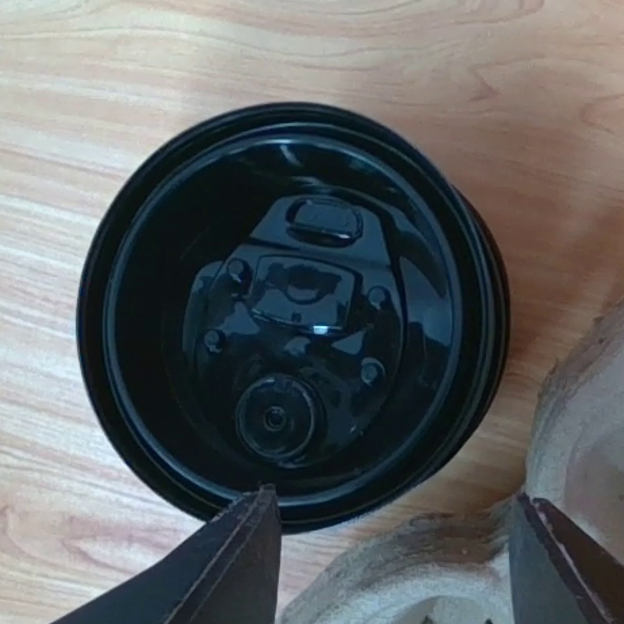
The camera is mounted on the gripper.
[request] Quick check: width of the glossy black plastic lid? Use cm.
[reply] 9.0
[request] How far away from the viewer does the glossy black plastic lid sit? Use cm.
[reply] 19.6
